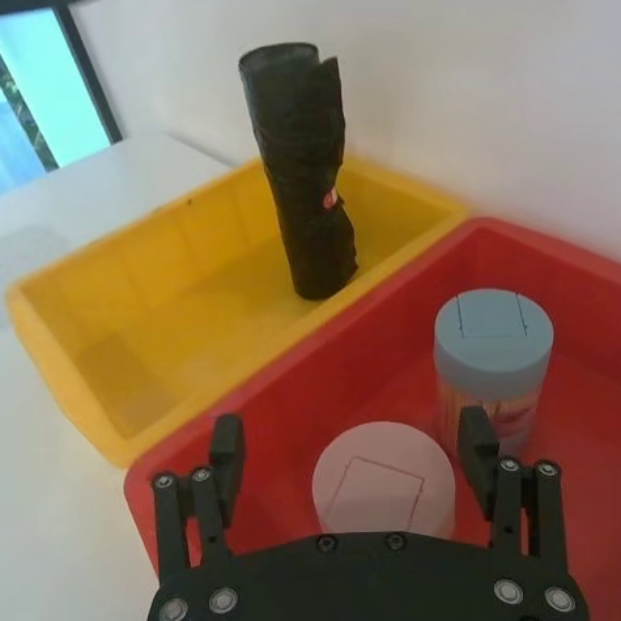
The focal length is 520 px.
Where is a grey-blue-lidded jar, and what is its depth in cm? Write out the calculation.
Position in the image: (493, 334)
Endpoints: (437, 372), (545, 372)
Size in the image = 545 − 437 = 108 px
Actual size ≈ 4.4 cm
Distance = focal length × actual size ÷ size in the image = 520 × 4.4 ÷ 108 = 21.2 cm
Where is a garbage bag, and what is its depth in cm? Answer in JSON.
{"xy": [293, 90], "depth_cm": 26.0}
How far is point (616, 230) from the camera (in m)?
0.271
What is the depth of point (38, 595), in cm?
25.7
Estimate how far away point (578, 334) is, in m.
0.283
